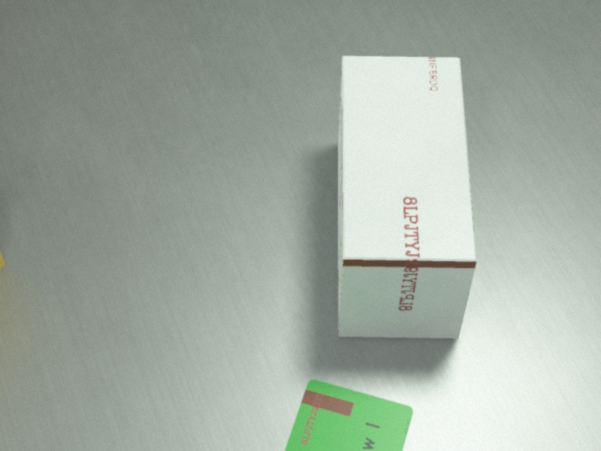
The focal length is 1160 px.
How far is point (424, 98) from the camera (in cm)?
58.6
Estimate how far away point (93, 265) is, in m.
0.616
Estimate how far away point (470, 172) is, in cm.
65.2
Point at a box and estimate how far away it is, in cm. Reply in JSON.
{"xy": [403, 198], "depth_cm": 55.1}
